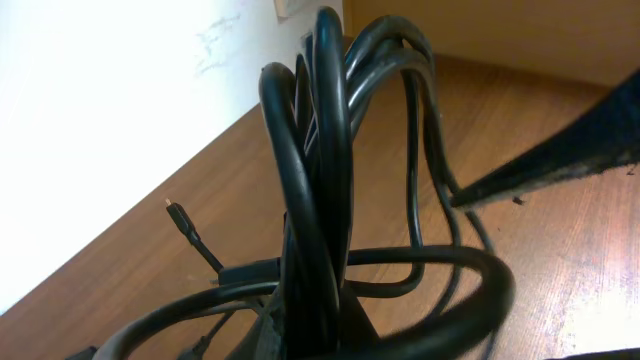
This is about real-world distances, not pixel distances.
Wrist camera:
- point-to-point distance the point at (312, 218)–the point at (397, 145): 0.54 meters
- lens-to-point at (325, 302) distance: 0.08 meters
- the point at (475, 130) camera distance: 0.58 meters
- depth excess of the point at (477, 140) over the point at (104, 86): 0.11 meters
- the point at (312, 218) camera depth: 0.07 meters
